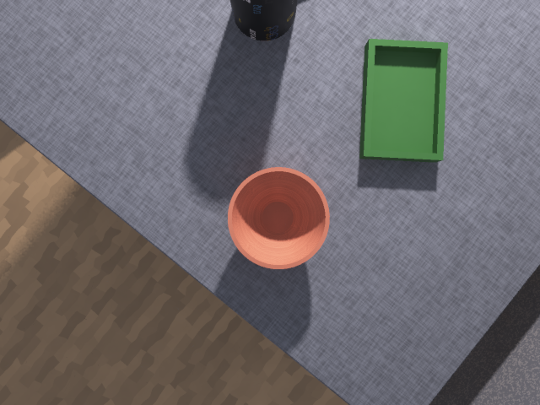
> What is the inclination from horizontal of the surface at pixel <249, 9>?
about 90 degrees
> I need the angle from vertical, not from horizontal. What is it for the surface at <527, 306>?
about 0 degrees
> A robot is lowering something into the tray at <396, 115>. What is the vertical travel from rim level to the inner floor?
about 1.2cm
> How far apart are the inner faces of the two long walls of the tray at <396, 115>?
about 7.4cm
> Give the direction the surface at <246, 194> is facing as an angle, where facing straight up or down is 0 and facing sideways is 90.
about 62 degrees
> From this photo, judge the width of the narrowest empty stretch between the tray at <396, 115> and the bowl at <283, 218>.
about 7.3cm
